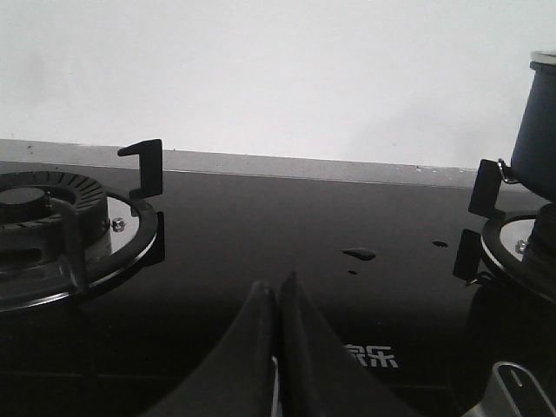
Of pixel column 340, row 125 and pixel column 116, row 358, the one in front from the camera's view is pixel column 116, row 358.
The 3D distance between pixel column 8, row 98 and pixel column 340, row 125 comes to 16.2 inches.
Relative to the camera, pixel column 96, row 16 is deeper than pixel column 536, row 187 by 7.6 inches.
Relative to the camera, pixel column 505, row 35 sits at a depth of 20.6 inches.
